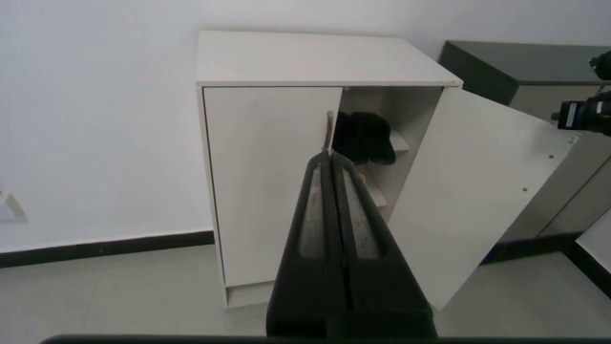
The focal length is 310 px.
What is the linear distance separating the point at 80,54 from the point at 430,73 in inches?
29.69

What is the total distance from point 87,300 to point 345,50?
41.23 inches

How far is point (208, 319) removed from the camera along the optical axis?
969 millimetres

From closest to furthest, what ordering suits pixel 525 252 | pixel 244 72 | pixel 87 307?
1. pixel 244 72
2. pixel 87 307
3. pixel 525 252

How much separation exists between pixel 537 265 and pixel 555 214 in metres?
0.291

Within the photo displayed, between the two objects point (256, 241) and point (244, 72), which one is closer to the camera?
point (244, 72)

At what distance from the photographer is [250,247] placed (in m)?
0.787

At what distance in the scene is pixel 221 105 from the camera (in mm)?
517

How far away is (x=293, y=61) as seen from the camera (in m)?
0.597

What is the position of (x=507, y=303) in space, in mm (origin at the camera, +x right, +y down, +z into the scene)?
(764, 474, 1153)

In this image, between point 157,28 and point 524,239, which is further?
point 524,239

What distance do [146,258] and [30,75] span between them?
64.3 centimetres

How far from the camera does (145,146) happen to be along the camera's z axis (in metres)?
0.858

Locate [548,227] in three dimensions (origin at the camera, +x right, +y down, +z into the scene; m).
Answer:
(0.949, 0.199, 1.191)

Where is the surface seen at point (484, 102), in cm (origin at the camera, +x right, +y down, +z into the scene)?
(34.9, -14.2, 59.6)

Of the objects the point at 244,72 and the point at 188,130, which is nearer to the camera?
the point at 244,72

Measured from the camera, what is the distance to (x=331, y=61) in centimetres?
62.1

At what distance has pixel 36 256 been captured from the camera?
3.291 ft

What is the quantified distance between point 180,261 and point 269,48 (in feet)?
2.633

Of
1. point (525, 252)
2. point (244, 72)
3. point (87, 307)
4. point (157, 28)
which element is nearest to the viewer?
point (244, 72)

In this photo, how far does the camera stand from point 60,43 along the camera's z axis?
0.662 meters

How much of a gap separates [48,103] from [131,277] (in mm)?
587

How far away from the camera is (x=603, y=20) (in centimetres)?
93.0
